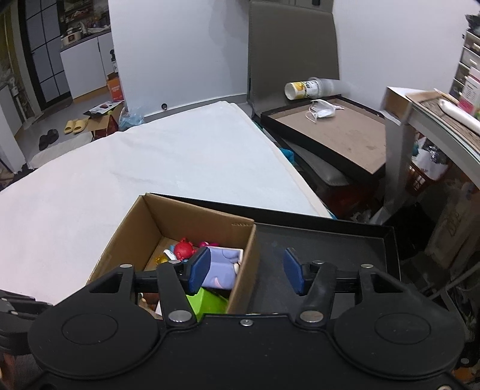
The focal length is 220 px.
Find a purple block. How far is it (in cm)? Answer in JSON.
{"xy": [220, 267], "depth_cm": 22.1}
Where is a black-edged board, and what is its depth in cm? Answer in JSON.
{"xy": [330, 132], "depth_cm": 59.3}
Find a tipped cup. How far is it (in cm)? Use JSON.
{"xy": [309, 87], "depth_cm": 68.2}
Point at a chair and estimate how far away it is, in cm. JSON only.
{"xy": [292, 54], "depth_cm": 66.6}
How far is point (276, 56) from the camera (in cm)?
65.0
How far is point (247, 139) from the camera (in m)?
0.514
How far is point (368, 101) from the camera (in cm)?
71.5
